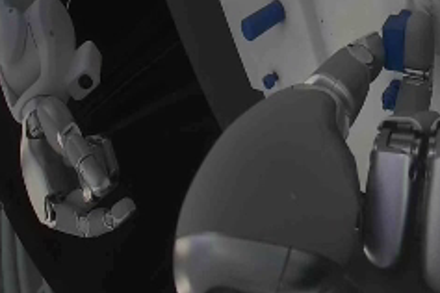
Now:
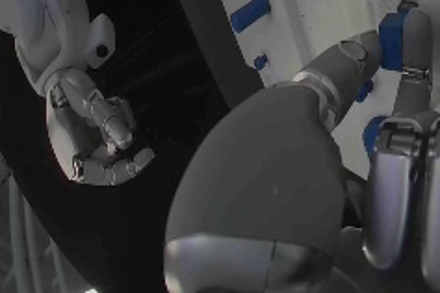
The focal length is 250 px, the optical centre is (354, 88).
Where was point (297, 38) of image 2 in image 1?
[316, 45]
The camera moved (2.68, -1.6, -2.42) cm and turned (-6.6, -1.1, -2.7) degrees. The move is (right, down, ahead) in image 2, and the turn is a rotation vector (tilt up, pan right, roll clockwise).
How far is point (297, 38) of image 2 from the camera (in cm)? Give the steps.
Match in image 1: (316, 45)
Lens distortion: too large to triangulate
Depth by eye ≈ 22.9 cm
